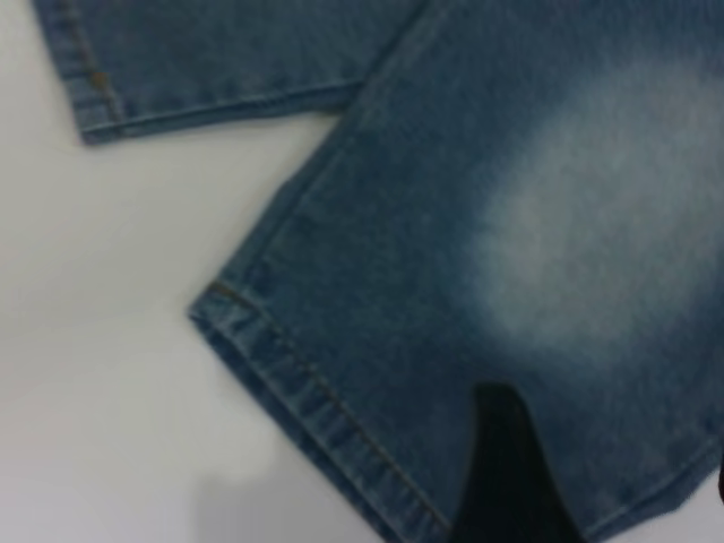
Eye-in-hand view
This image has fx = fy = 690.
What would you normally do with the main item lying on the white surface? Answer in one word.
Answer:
Wear
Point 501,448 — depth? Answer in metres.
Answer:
0.099m
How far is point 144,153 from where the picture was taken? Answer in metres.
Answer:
0.298m
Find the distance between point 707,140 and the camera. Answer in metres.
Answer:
0.311m
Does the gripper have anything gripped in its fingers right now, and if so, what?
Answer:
Nothing appears to be gripped
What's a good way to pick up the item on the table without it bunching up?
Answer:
Pinch an edge and lift slowly
